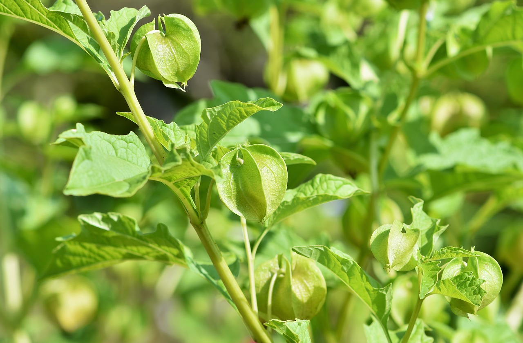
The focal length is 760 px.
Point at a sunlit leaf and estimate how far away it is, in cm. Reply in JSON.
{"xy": [313, 196], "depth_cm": 29.7}
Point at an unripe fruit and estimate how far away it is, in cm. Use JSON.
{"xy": [290, 288], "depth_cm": 29.2}
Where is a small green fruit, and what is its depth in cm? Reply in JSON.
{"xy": [252, 181], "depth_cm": 26.6}
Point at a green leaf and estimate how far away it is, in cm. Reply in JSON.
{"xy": [121, 248], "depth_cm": 30.7}
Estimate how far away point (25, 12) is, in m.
0.28
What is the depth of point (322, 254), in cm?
28.2
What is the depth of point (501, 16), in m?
0.36
